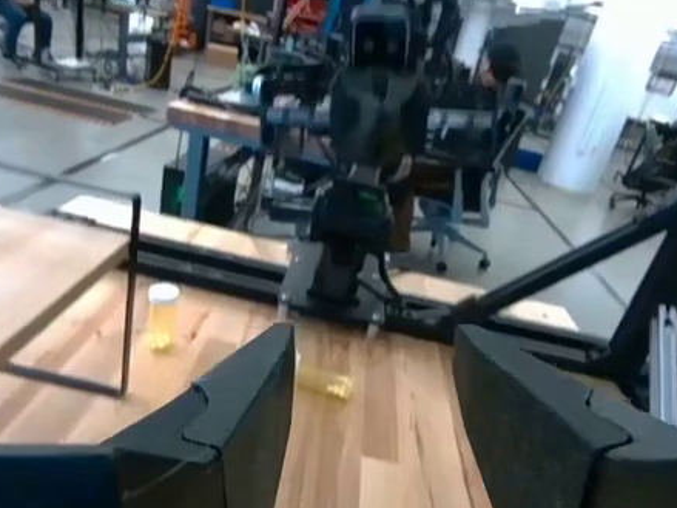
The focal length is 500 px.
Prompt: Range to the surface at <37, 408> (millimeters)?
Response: Estimated at 377 mm.

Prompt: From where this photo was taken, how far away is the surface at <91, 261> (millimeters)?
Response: Approximately 312 mm.

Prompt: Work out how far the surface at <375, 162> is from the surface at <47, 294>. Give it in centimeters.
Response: Estimated: 24.0 cm.

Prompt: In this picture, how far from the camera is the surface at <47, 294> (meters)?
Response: 0.270 m from the camera.

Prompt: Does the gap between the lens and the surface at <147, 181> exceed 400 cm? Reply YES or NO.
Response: NO

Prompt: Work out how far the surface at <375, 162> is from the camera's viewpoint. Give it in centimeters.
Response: 38.8 cm from the camera.

